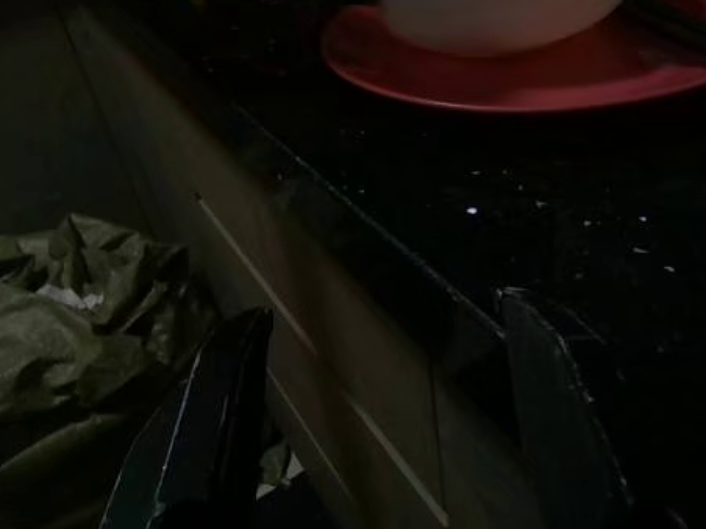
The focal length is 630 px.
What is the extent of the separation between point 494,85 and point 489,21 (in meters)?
0.026

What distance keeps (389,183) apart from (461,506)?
19.1 cm

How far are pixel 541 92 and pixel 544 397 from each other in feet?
0.597

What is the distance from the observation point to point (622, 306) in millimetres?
159

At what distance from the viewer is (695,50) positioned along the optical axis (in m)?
0.242

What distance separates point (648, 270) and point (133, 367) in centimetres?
86.5

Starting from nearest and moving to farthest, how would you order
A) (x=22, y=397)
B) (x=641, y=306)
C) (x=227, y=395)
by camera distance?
(x=227, y=395)
(x=641, y=306)
(x=22, y=397)

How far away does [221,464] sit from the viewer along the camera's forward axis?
7.3 centimetres

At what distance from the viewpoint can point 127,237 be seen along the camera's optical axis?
3.787 feet

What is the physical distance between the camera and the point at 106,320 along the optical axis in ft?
3.099

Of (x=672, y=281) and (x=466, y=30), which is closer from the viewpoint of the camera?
(x=672, y=281)

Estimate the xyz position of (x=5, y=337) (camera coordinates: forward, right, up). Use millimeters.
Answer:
(905, -502, -105)

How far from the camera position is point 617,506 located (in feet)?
0.226

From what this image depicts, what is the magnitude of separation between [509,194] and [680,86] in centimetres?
7.7

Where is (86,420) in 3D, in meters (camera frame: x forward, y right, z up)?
(0.912, -0.382, -0.223)

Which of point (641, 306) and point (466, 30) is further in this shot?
point (466, 30)

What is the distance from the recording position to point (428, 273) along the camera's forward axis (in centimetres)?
18.1

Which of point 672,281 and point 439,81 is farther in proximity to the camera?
point 439,81

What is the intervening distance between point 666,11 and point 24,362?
0.890 meters

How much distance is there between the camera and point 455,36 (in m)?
0.268

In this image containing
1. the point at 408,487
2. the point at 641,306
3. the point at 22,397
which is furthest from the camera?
the point at 22,397

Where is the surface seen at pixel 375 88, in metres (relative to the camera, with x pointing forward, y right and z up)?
(0.259, 0.010, 0.074)

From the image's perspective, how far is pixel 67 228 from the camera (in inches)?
45.92
